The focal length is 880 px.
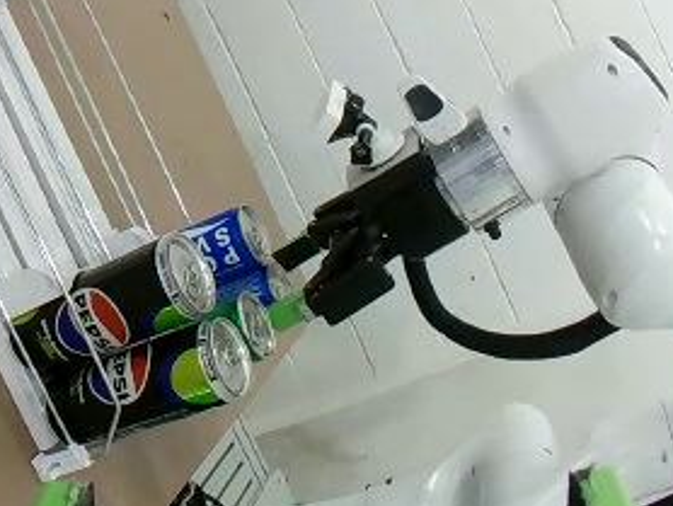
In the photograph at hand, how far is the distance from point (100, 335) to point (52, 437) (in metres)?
0.095

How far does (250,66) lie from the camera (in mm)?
2134

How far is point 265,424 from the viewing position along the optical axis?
2314mm

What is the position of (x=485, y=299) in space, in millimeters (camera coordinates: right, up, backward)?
(365, -112, -2128)

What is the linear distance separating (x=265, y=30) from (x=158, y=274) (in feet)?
5.518

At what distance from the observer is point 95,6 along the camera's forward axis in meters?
0.905

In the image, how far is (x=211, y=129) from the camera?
1099 millimetres

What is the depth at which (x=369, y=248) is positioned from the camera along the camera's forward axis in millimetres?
654

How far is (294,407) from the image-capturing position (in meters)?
2.290

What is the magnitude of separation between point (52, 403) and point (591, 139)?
42.1 cm

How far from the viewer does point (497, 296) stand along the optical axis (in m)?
2.121

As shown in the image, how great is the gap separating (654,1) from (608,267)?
153.5 cm

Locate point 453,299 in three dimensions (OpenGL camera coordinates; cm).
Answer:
(28.9, -11.2, -213.7)

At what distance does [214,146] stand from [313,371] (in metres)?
1.265

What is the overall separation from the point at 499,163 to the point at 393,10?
4.927 ft

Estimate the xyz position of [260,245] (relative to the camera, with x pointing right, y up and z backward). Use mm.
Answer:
(-59, 6, -686)

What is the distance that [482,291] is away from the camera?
83.62 inches

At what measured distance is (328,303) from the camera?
2.152 ft
